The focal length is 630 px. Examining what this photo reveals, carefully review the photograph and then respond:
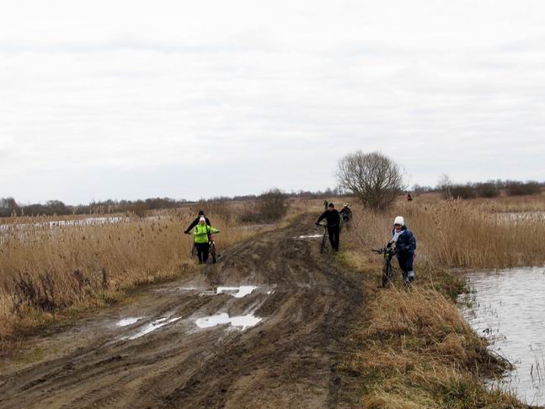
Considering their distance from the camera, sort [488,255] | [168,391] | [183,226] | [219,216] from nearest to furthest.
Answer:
[168,391]
[488,255]
[183,226]
[219,216]

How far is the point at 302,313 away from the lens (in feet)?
40.3

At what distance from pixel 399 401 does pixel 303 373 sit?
2.00 m

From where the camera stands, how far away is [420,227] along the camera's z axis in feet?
78.2

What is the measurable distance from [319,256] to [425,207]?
6846 millimetres

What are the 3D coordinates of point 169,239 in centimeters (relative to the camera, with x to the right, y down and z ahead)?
(-358, 124, 2207)

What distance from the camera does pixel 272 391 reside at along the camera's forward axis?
7278 millimetres

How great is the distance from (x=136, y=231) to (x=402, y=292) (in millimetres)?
11194

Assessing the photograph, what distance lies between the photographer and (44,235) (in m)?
17.1

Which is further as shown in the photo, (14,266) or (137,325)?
(14,266)

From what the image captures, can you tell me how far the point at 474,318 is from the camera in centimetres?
1316

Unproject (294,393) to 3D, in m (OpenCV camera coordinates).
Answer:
(0.25, 2.17, 7.22)

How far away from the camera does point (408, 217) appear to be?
27545mm

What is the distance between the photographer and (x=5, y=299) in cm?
1199

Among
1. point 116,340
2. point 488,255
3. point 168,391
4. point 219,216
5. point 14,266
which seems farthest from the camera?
point 219,216

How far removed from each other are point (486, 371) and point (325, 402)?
11.1 feet

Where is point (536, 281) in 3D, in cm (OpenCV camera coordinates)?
(753, 219, 1800)

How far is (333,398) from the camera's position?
705cm

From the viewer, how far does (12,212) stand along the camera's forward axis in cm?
1796

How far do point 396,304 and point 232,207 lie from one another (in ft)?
115

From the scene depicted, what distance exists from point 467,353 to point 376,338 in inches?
55.6

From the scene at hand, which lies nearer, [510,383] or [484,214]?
[510,383]

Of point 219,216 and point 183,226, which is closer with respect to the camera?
point 183,226
